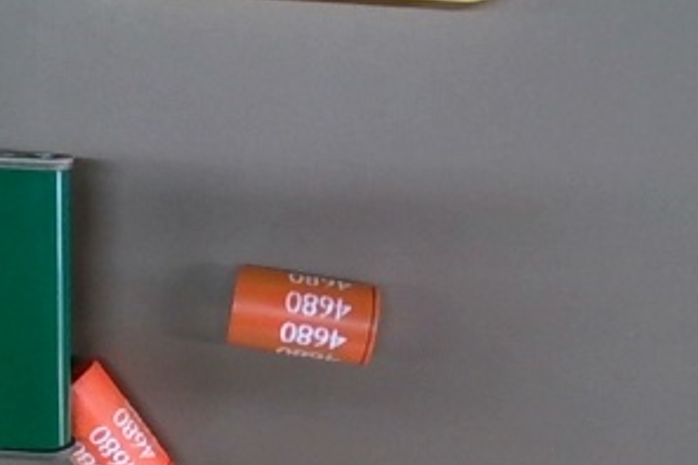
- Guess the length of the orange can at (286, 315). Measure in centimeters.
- It comes to about 8.1cm.
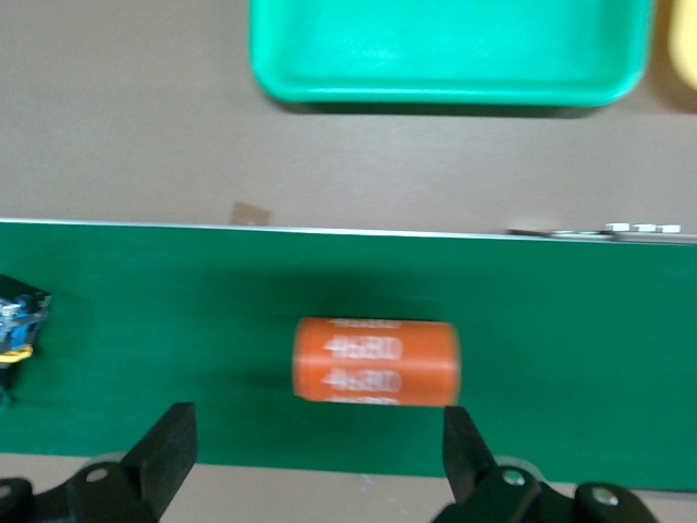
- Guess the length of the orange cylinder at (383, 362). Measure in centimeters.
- It comes to about 7.8cm.
